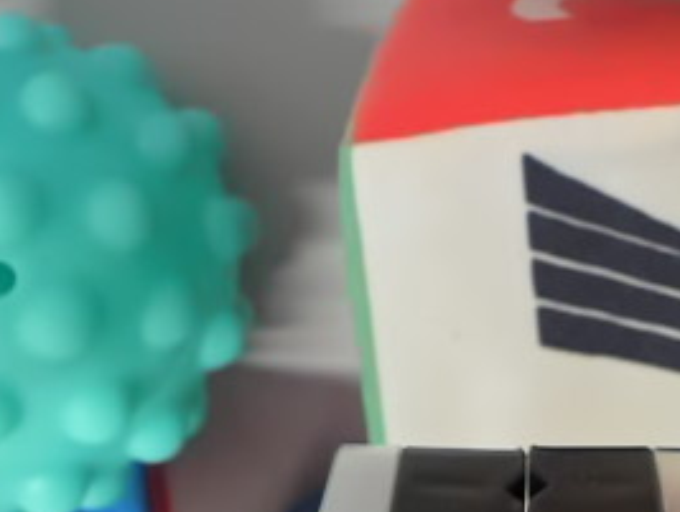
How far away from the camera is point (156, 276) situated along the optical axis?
16.3 cm

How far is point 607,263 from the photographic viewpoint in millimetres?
121

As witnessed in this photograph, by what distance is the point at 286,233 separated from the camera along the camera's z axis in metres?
0.21

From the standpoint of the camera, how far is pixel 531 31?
0.14 m

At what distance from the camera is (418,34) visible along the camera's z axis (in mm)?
148

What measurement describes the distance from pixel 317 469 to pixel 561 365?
106 mm

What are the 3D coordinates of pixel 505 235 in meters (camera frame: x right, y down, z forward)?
(0.016, -0.002, 0.122)

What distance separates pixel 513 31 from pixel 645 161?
0.03 meters

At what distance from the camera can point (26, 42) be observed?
171 millimetres

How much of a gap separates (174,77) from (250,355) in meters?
0.05

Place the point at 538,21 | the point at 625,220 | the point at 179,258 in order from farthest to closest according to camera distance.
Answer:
the point at 179,258
the point at 538,21
the point at 625,220

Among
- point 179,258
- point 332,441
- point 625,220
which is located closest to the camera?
point 625,220

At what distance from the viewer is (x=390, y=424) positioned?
0.13m

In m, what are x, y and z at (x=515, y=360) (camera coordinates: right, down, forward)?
(0.017, 0.010, 0.126)

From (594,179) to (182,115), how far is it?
0.252ft

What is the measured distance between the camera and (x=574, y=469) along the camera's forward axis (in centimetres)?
10.3

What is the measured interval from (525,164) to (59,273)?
0.06 meters

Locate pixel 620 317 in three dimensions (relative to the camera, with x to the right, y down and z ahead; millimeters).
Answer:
(27, 6, 123)

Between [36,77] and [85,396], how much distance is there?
0.04 meters

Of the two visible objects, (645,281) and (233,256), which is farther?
(233,256)

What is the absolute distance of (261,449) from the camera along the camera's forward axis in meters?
0.23

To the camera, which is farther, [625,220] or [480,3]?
[480,3]
